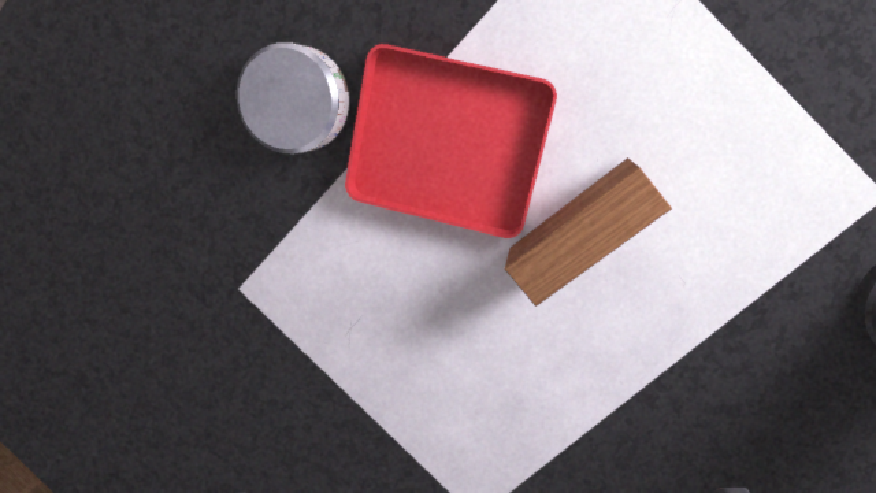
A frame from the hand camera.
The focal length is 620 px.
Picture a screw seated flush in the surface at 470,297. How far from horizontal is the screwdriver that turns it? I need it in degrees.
90 deg

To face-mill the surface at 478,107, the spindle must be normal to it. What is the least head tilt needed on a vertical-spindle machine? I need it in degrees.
0 deg

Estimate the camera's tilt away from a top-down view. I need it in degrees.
17 deg

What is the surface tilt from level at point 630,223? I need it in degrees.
0 deg

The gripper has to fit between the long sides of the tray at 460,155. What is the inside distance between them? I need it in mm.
120 millimetres

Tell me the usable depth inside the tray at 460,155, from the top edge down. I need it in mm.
18 millimetres

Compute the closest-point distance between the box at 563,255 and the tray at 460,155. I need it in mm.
7 millimetres

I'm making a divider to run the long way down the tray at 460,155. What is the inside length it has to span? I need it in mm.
144 millimetres

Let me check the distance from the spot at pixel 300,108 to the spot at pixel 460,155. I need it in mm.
131 millimetres

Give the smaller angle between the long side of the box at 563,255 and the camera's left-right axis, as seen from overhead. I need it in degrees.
40 deg

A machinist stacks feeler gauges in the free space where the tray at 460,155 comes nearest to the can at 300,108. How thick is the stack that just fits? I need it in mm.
13 millimetres

